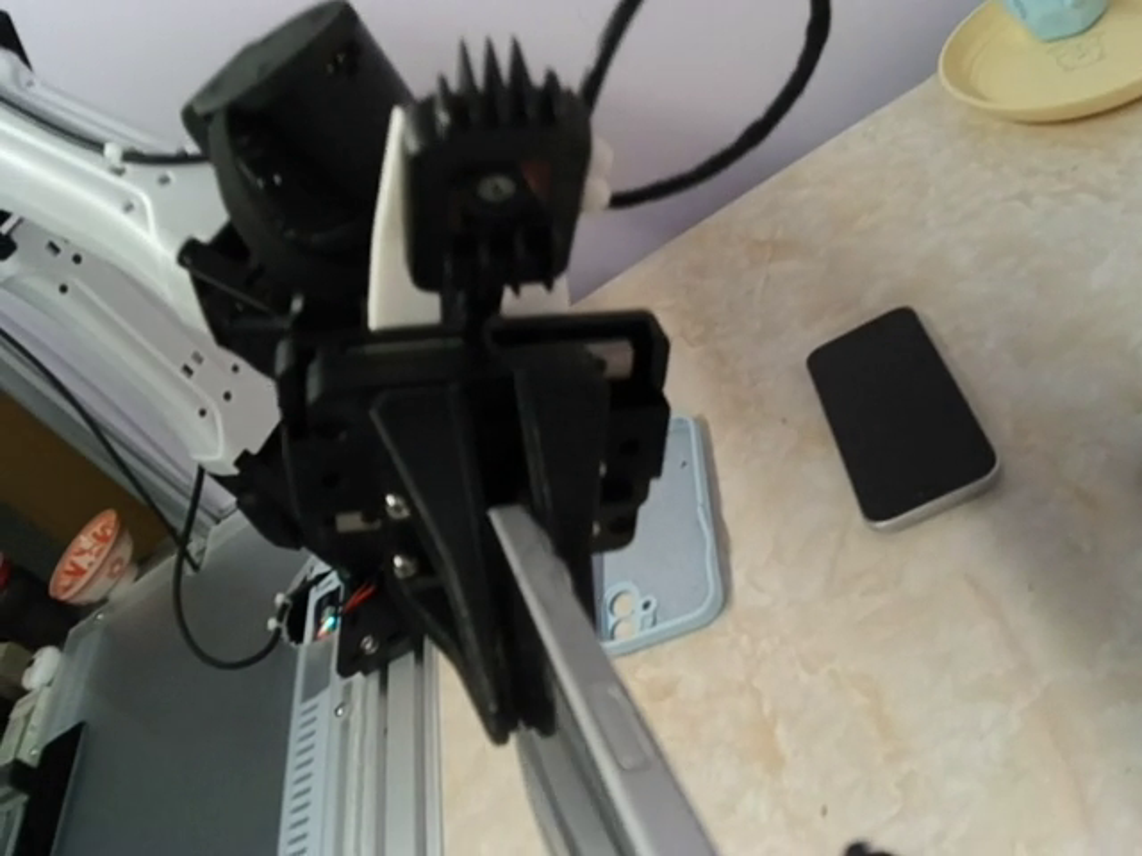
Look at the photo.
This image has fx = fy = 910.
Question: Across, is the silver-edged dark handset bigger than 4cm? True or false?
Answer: true

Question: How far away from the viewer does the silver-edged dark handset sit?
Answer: roughly 44.9cm

